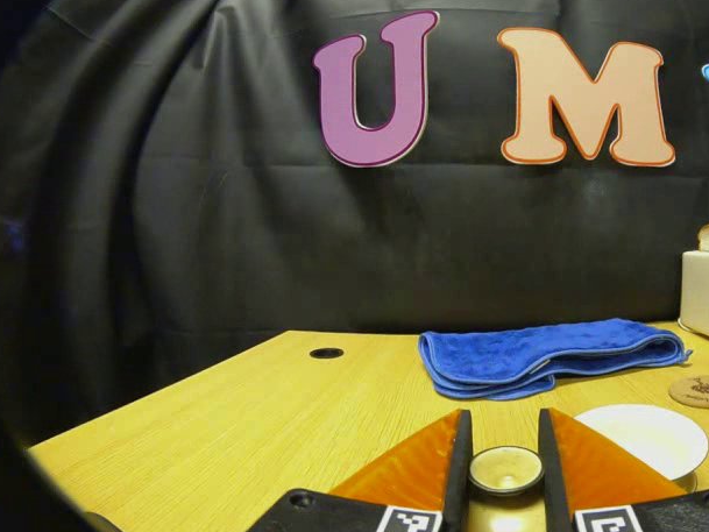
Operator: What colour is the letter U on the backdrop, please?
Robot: The letter U is purple with a darker purple outline.
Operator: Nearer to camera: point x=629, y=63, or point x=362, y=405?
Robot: point x=362, y=405
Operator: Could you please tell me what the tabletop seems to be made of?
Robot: Light wood or wood-effect laminate
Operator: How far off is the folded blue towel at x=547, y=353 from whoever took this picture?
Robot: 36.8 centimetres
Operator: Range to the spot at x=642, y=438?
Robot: 14.3 centimetres
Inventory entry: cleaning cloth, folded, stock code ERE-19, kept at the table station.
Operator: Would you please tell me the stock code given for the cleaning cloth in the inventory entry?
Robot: The stock code given for the cleaning cloth is ERE-19.
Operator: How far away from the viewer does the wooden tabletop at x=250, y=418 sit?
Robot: 33.8 centimetres
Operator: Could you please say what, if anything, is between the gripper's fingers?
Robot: A small, round, pale object with a darker rim is between the gripper's fingers.
